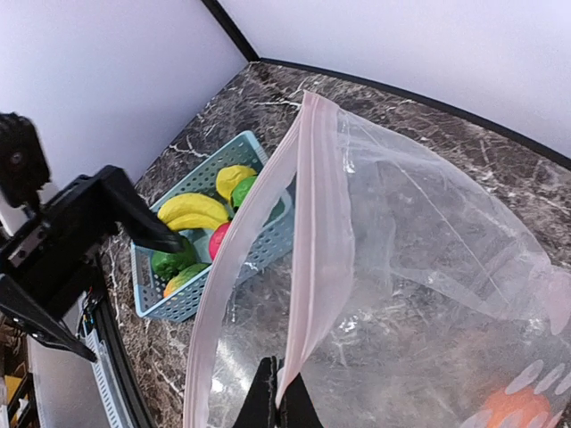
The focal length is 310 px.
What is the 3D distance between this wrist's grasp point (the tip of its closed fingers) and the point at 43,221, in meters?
0.182

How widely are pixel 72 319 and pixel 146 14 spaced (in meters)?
0.842

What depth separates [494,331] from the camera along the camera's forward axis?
258 mm

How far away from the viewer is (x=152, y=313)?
42.0cm

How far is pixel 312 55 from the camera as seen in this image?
0.644m

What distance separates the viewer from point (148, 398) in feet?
1.424

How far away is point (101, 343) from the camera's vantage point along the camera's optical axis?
0.559 metres

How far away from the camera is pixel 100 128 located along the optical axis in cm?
72.3

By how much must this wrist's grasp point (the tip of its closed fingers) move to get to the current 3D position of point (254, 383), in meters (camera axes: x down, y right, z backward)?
(-0.006, -0.007, 0.019)

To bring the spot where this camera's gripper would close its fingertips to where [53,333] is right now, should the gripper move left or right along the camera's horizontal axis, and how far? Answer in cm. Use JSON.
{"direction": "left", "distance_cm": 12.3}

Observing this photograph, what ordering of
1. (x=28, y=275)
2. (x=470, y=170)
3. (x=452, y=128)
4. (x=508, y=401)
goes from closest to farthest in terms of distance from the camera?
(x=28, y=275), (x=508, y=401), (x=470, y=170), (x=452, y=128)

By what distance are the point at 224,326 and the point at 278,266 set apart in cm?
12.5

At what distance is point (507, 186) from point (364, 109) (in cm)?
28.3

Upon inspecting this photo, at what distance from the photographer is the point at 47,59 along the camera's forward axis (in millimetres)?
548

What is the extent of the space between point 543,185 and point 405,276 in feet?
0.752

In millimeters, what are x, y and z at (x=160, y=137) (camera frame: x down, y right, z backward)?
(-226, -345, -837)

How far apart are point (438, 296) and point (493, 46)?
32.4 cm

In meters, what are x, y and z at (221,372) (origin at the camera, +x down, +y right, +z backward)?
(0.229, -0.081, -0.399)

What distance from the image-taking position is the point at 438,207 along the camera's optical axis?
354mm

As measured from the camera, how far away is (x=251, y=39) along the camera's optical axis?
0.787 m

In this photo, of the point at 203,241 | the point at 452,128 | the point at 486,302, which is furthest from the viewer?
the point at 203,241

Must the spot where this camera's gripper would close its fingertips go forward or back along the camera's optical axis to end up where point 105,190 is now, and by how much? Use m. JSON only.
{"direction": "forward", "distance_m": 0.104}

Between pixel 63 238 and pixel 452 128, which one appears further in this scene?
pixel 452 128

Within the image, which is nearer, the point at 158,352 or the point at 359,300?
the point at 359,300

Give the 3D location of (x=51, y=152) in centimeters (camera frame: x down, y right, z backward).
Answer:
(-17.0, -61.5, -66.4)

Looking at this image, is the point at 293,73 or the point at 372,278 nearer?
the point at 372,278

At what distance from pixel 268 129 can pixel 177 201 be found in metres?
0.238
